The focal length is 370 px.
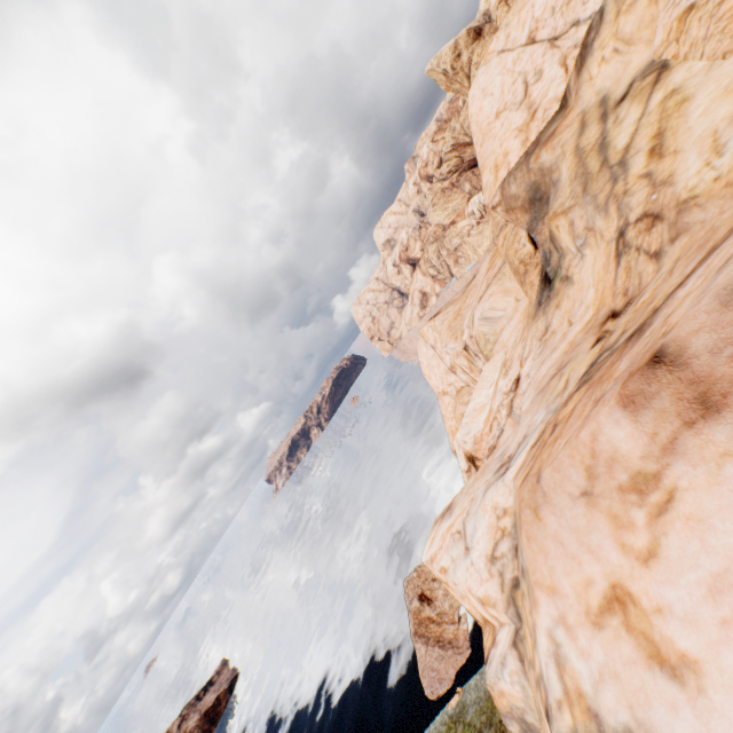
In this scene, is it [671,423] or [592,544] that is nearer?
[671,423]

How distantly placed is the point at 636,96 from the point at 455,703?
41448 mm

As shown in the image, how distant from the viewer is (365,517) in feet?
245

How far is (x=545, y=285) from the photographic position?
45.6ft

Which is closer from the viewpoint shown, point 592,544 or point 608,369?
point 592,544

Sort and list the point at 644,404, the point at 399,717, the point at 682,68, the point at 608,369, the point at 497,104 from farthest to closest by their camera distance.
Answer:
the point at 399,717 > the point at 497,104 > the point at 682,68 > the point at 608,369 > the point at 644,404

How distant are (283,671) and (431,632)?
4417 centimetres

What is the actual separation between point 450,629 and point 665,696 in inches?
1646

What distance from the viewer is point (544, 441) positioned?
17.9 ft

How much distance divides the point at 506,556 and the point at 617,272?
683cm

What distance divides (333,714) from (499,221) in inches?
2264

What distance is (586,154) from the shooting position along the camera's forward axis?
35.1 feet

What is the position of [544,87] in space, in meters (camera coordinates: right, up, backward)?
(9.66, 15.12, -19.88)

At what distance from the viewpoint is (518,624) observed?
6.90 metres

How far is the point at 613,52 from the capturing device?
10.5 meters

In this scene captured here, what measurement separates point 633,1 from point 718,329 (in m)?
12.2

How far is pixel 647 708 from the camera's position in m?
2.60

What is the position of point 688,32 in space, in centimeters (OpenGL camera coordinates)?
(733, 759, -833)

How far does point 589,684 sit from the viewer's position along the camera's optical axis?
313 cm

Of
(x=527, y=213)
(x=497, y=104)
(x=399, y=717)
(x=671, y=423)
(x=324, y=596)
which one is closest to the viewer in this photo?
(x=671, y=423)

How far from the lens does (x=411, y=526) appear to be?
56125mm

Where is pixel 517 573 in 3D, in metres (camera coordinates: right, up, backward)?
(2.87, -3.94, -6.98)

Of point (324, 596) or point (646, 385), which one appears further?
point (324, 596)
